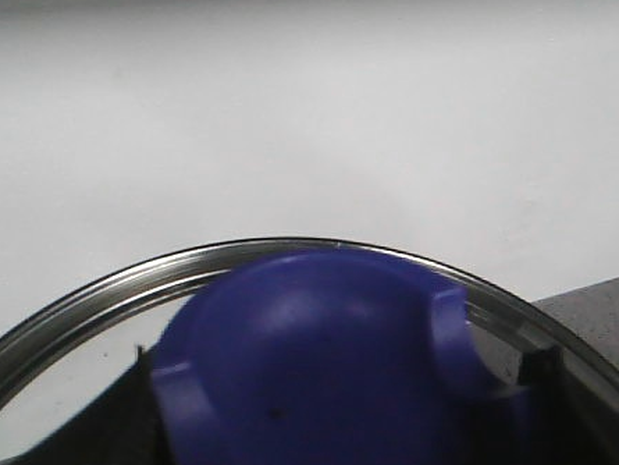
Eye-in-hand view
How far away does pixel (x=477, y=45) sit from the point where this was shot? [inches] I'd say 15.2 inches.
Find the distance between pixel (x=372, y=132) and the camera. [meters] I'd estimate 0.389 meters.
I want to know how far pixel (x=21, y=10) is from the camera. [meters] Around 0.290 meters.
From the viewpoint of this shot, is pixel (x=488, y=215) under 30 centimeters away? no
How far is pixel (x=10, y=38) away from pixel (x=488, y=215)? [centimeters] My estimate is 30.8 centimeters.
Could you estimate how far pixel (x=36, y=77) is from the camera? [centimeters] 30.6 centimeters.
